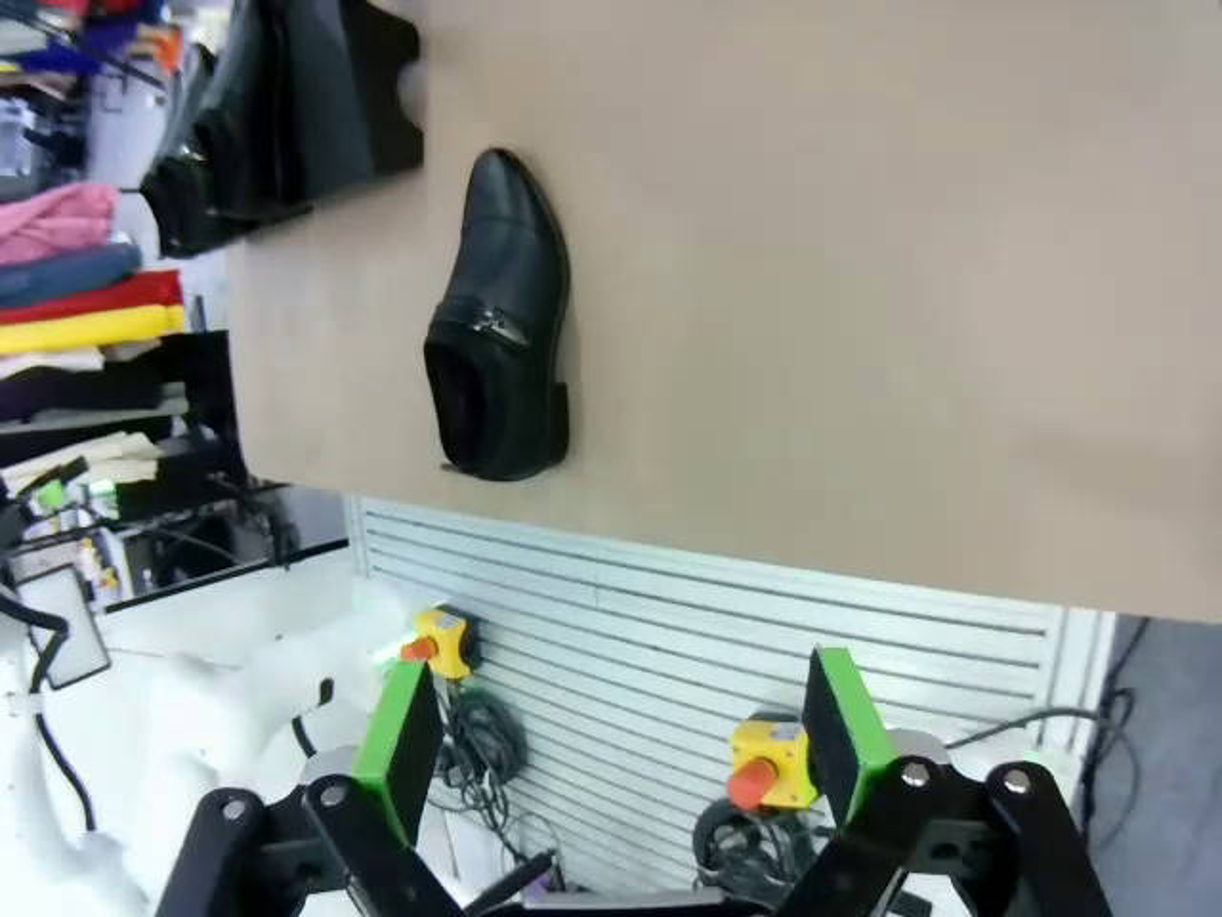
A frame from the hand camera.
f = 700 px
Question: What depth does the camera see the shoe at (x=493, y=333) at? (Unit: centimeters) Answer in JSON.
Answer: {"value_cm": 49.7}

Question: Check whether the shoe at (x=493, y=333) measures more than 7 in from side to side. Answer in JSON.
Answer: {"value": false}

